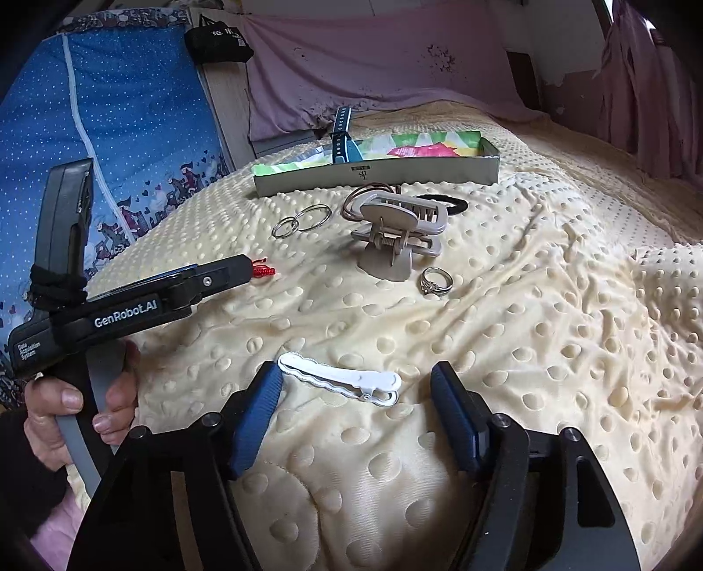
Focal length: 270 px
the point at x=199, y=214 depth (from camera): 394 mm
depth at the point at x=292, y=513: 62 mm
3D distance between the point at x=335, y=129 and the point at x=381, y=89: 1365 mm
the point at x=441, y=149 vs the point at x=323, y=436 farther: the point at x=441, y=149
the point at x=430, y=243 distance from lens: 169 mm
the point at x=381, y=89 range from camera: 1222 mm
